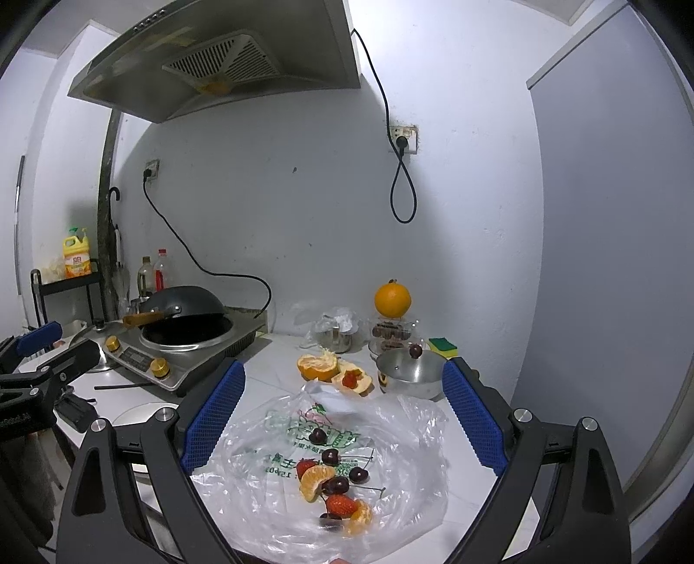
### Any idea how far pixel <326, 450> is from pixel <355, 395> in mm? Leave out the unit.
102

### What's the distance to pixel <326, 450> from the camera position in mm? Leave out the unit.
357

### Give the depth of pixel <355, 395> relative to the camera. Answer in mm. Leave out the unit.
382

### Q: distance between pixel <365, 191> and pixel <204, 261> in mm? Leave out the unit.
616

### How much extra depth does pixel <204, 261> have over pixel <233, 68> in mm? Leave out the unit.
317

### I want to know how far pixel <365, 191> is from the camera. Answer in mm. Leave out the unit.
770

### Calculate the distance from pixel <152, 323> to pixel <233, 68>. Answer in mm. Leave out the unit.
791

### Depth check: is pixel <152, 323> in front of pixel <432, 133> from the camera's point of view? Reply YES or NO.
YES.

